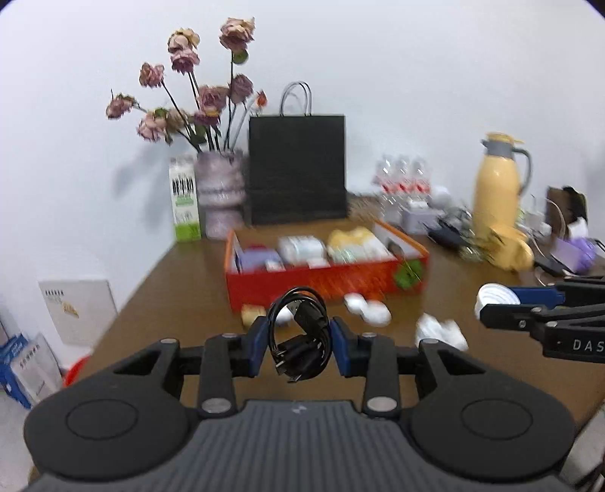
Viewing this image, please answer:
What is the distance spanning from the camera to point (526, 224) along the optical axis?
0.761 meters

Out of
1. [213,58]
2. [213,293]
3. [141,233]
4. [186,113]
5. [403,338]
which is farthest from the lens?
[141,233]

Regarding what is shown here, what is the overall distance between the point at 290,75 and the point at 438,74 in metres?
0.505

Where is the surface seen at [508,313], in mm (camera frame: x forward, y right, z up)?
(151, 142, -41)

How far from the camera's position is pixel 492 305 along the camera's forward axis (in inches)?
6.56

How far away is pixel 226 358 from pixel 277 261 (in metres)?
0.460

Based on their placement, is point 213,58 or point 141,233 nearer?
point 213,58

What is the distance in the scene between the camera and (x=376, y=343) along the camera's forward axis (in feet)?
0.317

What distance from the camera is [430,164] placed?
0.843 metres

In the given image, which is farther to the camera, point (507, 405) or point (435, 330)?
point (435, 330)

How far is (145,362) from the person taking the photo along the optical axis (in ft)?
0.261

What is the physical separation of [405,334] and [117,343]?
15.96 inches

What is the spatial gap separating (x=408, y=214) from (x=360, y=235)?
0.278 meters

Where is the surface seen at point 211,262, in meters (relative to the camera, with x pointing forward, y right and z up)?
(0.600, -0.197, -0.021)

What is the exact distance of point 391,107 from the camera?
768 millimetres

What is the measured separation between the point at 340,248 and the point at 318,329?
392 millimetres

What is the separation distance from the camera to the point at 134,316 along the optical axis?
39.5 cm

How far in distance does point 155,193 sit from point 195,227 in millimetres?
203

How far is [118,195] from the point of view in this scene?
0.777m

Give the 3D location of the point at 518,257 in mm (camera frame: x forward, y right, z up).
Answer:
(487, 483, -10)

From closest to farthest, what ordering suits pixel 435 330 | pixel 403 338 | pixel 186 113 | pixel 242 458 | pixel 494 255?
pixel 242 458
pixel 435 330
pixel 403 338
pixel 494 255
pixel 186 113

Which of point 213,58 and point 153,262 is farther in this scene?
point 153,262

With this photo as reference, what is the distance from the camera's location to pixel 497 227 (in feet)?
1.888
